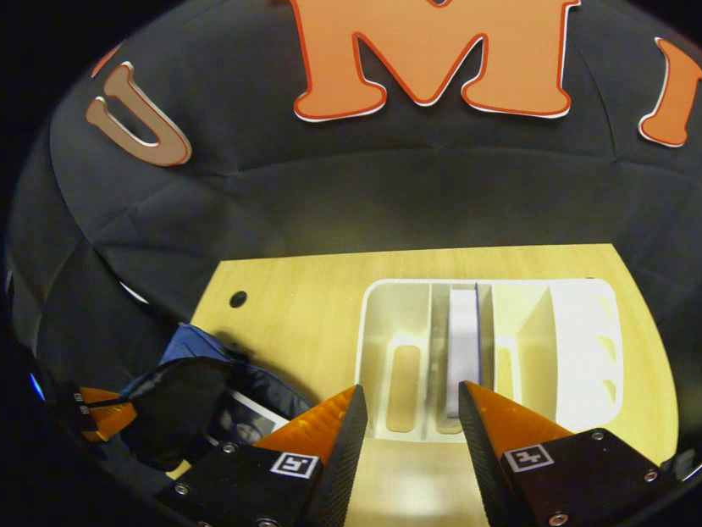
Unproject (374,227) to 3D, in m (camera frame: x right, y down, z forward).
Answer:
(0.047, -0.084, 0.551)

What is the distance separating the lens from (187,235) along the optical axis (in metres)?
0.62

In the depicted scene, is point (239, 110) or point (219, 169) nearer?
point (239, 110)

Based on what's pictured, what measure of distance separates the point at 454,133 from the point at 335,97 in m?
0.17

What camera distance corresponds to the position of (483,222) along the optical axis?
484 mm

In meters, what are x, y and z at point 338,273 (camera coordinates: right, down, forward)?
(-0.030, 0.025, 0.629)

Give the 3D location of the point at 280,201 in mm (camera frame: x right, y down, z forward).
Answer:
(-137, -133, 496)

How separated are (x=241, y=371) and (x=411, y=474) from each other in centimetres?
35.7

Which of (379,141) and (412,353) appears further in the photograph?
(412,353)

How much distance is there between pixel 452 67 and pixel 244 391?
2.099ft

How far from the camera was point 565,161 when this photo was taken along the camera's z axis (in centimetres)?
29.7

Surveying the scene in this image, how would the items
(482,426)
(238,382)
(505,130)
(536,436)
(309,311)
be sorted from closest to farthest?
1. (536,436)
2. (482,426)
3. (505,130)
4. (238,382)
5. (309,311)

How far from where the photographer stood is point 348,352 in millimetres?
483

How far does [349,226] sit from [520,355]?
0.43 meters

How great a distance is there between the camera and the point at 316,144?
1.191 ft

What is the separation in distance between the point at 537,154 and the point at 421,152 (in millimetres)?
179

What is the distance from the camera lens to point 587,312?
24.6cm

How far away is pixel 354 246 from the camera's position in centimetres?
63.0

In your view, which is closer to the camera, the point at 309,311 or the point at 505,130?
the point at 505,130

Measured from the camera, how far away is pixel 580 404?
0.19 m

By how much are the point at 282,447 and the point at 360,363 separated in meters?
0.23

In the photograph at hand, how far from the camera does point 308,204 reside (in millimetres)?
500

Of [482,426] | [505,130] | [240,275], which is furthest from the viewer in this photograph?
[240,275]
